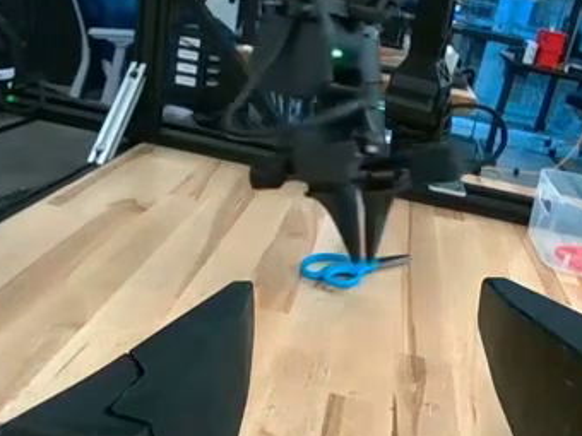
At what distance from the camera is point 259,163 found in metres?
0.501

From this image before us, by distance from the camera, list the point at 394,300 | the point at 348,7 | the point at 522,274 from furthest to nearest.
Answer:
the point at 522,274
the point at 394,300
the point at 348,7

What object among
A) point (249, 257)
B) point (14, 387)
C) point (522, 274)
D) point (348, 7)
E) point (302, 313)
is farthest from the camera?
point (522, 274)

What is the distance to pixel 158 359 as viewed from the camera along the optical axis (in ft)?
0.240

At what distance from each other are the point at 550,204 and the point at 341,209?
28.4 cm

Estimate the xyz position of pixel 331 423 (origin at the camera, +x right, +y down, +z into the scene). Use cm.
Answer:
(2.6, 12.8, 34.8)

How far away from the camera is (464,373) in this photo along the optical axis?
412mm

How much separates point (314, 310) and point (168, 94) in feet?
1.429

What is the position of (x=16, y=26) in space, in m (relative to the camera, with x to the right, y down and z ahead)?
(-0.375, -0.263, 0.787)

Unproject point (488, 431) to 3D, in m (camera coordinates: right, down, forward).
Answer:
(0.130, 0.141, 0.360)

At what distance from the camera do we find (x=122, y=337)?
0.395 m

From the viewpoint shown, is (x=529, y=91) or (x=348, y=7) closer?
(x=348, y=7)

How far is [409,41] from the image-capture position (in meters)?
0.646

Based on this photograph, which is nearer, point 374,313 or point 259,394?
point 259,394

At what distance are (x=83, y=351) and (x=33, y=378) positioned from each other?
3.6 centimetres

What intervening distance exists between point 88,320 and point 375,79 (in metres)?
0.284

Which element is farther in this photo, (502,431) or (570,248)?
(570,248)

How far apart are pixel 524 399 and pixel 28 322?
38.0cm

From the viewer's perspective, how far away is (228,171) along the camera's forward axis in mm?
729

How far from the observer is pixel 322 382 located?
382 mm

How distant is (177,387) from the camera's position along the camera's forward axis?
0.219 feet

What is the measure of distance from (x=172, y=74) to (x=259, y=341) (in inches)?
18.41

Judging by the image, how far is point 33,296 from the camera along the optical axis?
0.423 metres
